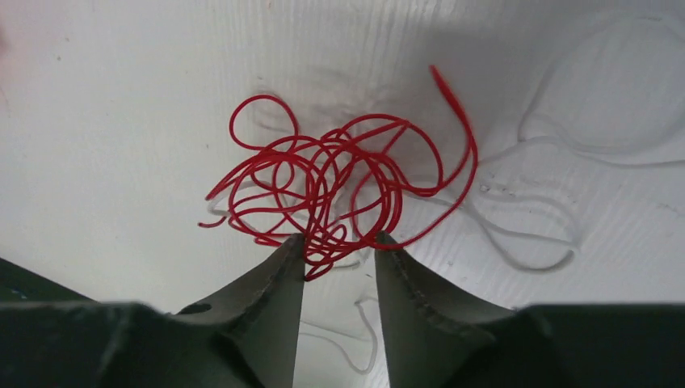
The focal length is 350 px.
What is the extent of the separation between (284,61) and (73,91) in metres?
0.145

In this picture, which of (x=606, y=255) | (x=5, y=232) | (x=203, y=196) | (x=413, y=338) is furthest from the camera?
(x=5, y=232)

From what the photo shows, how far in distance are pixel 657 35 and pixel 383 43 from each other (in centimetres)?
8.6

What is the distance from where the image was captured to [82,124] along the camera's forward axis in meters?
0.219

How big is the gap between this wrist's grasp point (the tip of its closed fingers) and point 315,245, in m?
0.034

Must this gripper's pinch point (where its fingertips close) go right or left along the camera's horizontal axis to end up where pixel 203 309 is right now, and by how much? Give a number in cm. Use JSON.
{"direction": "left", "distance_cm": 2.7}

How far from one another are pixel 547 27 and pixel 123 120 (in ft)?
0.712

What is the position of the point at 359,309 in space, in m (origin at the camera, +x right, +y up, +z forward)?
(0.011, -0.071, 0.222)

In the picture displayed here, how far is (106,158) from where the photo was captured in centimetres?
22.9

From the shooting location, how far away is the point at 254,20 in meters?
0.146

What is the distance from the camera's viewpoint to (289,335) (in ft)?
0.353

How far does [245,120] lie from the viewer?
17.5cm

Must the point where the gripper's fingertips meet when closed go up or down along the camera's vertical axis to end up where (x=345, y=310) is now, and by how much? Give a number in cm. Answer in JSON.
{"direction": "down", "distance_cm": 5.7}

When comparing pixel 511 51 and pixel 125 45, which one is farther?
pixel 125 45

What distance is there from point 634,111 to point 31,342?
0.525ft

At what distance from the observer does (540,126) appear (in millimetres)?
131

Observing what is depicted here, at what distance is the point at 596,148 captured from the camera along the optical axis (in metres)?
0.128

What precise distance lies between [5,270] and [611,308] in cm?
56.1

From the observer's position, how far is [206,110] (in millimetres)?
180

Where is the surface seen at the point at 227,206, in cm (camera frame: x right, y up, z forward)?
(-7.1, -0.6, 21.3)

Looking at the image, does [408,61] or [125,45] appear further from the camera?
[125,45]

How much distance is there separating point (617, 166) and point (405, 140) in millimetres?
80

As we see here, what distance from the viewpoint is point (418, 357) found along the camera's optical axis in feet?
0.234

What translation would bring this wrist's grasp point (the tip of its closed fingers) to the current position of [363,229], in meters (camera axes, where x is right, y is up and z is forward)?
(0.012, 0.000, 0.035)

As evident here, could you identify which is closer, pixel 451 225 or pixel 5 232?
pixel 451 225

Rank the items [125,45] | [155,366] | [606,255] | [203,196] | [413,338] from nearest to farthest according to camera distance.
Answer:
[155,366] < [413,338] < [606,255] < [125,45] < [203,196]

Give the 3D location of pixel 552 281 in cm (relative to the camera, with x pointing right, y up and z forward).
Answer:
(9.9, -4.0, 16.4)
